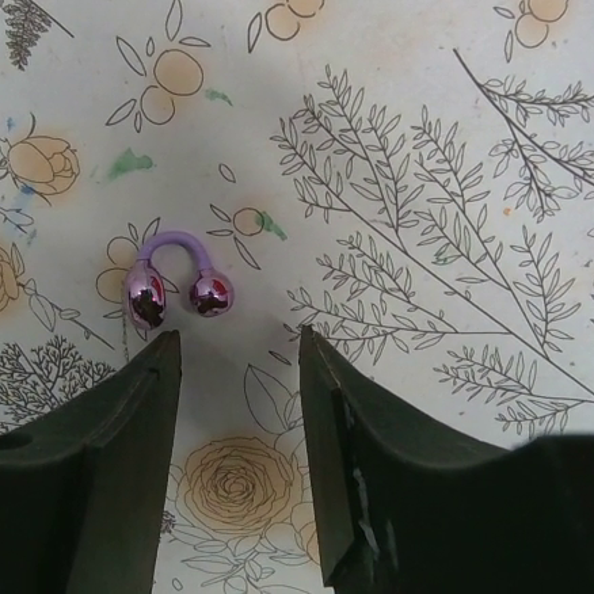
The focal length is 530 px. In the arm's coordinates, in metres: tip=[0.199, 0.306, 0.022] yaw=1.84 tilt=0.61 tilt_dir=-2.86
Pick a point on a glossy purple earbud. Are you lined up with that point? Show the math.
Glossy purple earbud: at (212, 294)
Going straight down, the gripper lands at: (240, 330)
Gap right in the picture ≈ -0.007 m
Gap up in the picture ≈ 0.012 m
Picture right, in the arm's axes = (cos(yaw), sin(yaw)) = (cos(1.84), sin(1.84)) = (-0.266, 0.964)
Picture up, in the arm's axes = (-sin(yaw), cos(yaw)) = (-0.964, -0.266)
Move = gap right * picture right + gap up * picture up = -0.007 * (-0.266, 0.964) + 0.012 * (-0.964, -0.266) = (-0.010, -0.010) m
Goal = tip + move = (0.199, 0.306) + (-0.010, -0.010) = (0.189, 0.296) m
Distance to move = sqrt((-0.010)^2 + (-0.010)^2) = 0.014 m
Lined up (within 0.02 m)? 0.014 < 0.02, so yes
